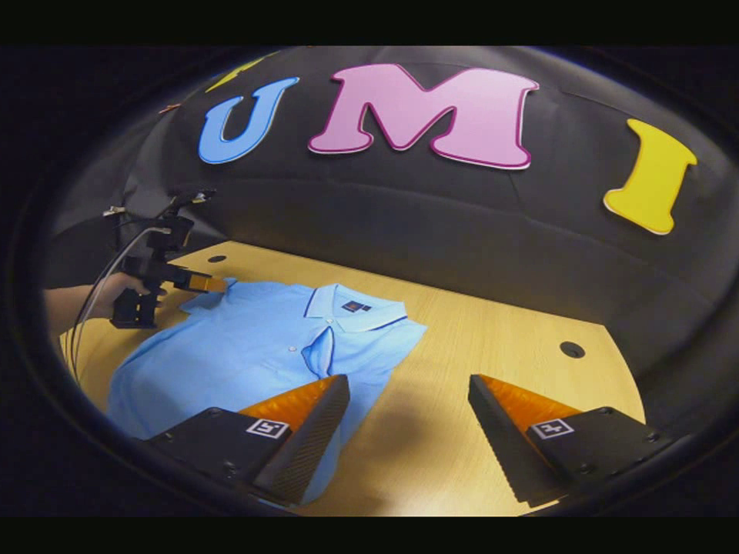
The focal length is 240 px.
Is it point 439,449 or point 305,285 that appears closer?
point 439,449

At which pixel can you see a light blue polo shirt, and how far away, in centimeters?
(246, 350), 30.0 centimeters

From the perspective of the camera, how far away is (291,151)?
412 millimetres

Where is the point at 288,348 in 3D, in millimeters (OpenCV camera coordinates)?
(-125, 115, 315)

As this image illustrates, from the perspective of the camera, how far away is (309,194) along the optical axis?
1.551ft

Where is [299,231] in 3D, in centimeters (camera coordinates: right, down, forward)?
(-18.2, -13.3, 56.2)

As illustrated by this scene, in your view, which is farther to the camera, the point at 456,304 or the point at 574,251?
the point at 456,304

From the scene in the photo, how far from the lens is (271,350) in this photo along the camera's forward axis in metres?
0.31

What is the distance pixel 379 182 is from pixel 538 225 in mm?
297

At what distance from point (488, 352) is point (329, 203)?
442mm

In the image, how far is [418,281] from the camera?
513 millimetres

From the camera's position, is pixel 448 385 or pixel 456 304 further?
pixel 456 304

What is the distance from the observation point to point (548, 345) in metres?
0.32

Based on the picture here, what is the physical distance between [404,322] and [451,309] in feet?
0.37

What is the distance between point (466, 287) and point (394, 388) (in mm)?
307

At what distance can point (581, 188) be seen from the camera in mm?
224

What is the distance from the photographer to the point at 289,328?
1.166ft

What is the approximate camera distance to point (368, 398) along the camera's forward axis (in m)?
0.24
